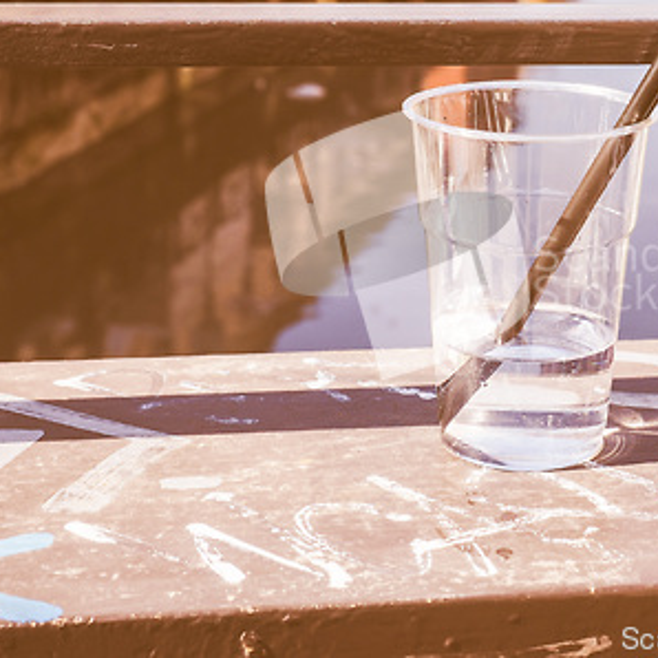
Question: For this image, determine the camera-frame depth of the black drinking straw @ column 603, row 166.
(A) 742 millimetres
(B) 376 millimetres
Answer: A

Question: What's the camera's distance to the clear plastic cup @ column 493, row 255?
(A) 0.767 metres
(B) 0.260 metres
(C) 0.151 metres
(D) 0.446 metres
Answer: A

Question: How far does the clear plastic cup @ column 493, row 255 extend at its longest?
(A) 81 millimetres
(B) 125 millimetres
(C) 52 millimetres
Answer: B

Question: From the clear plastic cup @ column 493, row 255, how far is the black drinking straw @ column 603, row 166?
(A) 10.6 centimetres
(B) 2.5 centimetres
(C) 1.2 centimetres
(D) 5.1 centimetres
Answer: D

